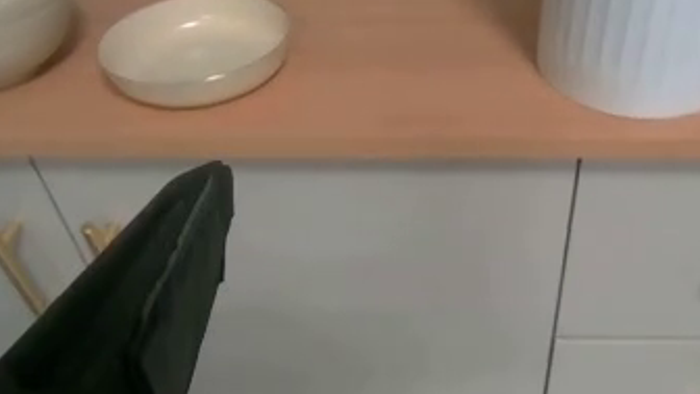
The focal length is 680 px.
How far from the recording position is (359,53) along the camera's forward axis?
46.7cm

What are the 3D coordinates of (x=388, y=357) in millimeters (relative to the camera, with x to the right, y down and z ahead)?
(33, 134, 567)

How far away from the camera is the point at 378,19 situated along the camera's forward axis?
50.6 cm

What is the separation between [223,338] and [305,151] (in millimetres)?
235

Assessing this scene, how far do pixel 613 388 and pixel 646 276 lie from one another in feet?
0.485

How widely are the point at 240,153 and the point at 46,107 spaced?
0.433 ft

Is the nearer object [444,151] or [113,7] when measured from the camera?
[444,151]

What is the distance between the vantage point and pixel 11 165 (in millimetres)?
464

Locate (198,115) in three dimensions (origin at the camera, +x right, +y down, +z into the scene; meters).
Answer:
(-0.089, -0.049, 0.426)

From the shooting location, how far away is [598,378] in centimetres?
55.4

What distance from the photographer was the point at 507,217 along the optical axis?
443 millimetres

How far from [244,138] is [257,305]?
177mm

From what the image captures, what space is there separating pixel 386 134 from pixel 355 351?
0.239 meters

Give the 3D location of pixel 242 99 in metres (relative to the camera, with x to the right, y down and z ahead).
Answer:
(-0.065, -0.061, 0.435)

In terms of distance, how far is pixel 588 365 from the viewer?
1.785 feet

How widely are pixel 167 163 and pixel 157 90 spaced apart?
5.2 cm

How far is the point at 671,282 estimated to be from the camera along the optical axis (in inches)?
18.44

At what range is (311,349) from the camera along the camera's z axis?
57.0cm

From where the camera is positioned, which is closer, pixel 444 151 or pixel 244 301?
pixel 444 151

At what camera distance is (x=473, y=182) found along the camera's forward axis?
0.425 m
